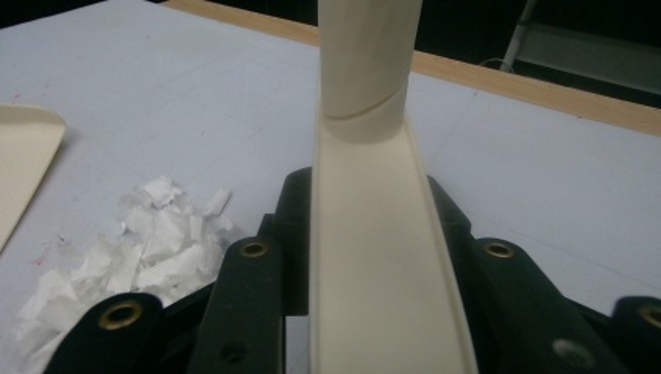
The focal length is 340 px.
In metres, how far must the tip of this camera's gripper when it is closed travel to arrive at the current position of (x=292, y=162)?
0.119

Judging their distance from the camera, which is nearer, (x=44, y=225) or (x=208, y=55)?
(x=44, y=225)

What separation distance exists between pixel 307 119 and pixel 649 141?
249 millimetres

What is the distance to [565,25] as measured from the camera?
1228 mm

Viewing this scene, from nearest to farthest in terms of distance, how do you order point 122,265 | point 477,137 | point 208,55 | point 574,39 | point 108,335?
point 108,335, point 122,265, point 477,137, point 208,55, point 574,39

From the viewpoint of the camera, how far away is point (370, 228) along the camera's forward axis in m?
0.079

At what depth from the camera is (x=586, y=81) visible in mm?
1293

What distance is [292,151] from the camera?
23.2 cm

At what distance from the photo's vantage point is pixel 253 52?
0.351 metres

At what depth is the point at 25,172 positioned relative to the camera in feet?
0.704

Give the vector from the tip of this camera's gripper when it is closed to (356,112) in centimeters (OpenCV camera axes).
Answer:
(-0.1, -2.8, -1.5)

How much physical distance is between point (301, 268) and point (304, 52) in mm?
317

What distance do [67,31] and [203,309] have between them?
0.462 metres

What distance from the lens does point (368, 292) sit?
0.068 metres

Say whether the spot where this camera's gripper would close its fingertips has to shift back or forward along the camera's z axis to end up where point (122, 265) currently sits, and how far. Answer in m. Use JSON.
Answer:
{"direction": "forward", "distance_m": 0.024}

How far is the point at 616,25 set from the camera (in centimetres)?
115.2

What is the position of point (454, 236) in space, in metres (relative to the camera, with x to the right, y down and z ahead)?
(0.030, 0.012, 0.080)

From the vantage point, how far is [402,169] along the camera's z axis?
0.092 metres

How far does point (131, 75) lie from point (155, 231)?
234 millimetres

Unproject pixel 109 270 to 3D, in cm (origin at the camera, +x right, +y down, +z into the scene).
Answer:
(-8.8, 3.3, 13.4)

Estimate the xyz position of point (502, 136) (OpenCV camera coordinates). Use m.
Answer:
(0.126, -0.037, 0.247)

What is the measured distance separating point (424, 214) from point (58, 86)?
1.147 feet

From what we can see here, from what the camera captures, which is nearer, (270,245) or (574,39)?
(270,245)

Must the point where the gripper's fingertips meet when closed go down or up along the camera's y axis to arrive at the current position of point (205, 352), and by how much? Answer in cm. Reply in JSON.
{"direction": "down", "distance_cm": 1.7}

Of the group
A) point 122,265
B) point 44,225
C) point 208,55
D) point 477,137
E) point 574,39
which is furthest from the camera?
point 574,39

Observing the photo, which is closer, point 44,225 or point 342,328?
point 342,328

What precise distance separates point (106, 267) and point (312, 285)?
0.353ft
